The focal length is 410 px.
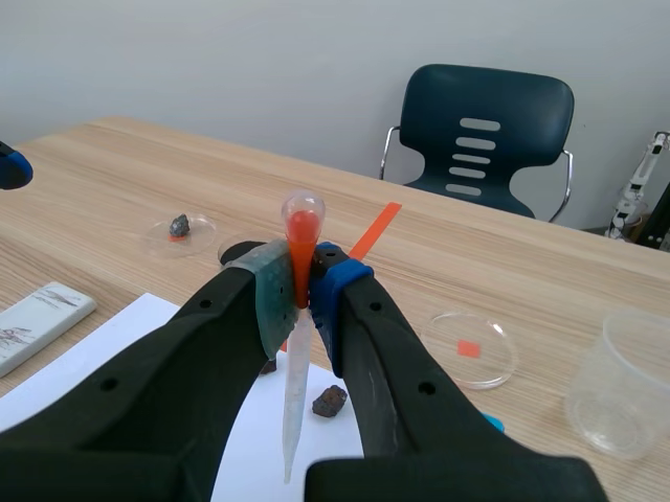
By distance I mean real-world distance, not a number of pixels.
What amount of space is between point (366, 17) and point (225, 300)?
1231 millimetres

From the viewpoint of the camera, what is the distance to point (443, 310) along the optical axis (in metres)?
0.45

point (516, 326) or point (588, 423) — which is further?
point (516, 326)

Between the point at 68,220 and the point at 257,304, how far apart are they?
56.1 centimetres

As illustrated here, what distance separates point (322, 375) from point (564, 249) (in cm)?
38.8

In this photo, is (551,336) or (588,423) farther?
(551,336)

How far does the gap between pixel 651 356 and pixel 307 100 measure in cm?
110.1

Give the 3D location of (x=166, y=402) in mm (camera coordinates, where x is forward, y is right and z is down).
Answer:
(69, -30, 26)

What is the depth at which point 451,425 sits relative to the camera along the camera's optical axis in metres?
0.06

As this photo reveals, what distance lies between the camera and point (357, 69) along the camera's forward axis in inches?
47.15

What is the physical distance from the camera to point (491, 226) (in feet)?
1.94

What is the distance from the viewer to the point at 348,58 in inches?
46.23

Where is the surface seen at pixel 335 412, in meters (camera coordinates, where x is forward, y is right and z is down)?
(0.330, -0.005, 0.132)

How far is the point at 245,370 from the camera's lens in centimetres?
9.8

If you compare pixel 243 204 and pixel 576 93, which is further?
pixel 576 93

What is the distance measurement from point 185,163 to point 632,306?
68.0 cm

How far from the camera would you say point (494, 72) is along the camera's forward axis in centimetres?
110.0

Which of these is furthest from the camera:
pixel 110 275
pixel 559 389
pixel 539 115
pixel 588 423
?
pixel 539 115

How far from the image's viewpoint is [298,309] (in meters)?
0.13

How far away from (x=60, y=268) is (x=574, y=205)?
185.2cm

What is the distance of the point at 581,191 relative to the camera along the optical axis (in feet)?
5.58

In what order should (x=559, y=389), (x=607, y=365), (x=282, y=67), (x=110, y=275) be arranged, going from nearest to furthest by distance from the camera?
(x=607, y=365), (x=559, y=389), (x=110, y=275), (x=282, y=67)

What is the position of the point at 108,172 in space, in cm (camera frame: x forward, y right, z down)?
(65.7, -37.7, -12.5)
